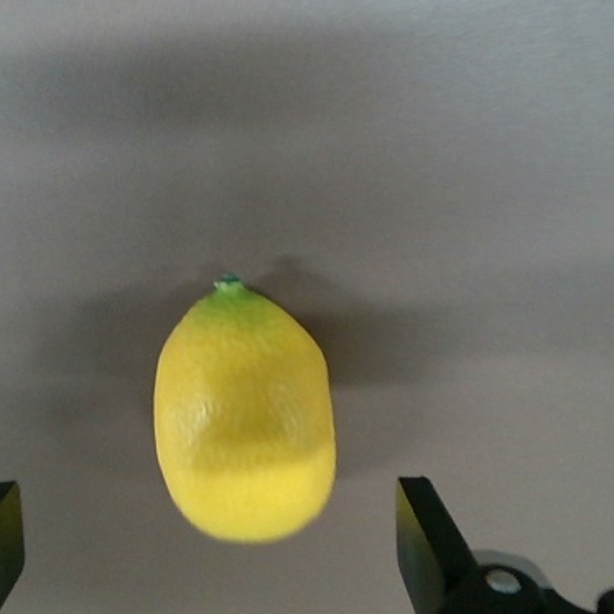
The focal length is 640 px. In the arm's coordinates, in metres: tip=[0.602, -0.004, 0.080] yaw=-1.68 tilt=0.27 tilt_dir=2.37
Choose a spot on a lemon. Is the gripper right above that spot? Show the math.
Lemon: pixel (244, 415)
Where the gripper would land: (232, 420)
Offset right in the image: about 0.003 m
Offset up in the image: about 0.001 m
Image right, in the arm's axes = (cos(yaw), sin(yaw)) = (cos(-1.68), sin(-1.68)) = (-0.109, -0.994)
Image up, in the arm's axes = (-sin(yaw), cos(yaw)) = (0.994, -0.109)
Move = offset right * image right + offset up * image up = 0.003 * (-0.109, -0.994) + 0.001 * (0.994, -0.109) = (0.001, -0.003) m
New position = tip + move = (0.602, -0.004) + (0.001, -0.003) = (0.603, -0.007) m
Distance to move = sqrt(0.001^2 + (-0.003)^2) = 0.003 m
Lined up (within 0.02 m)? 0.003 < 0.02, so yes
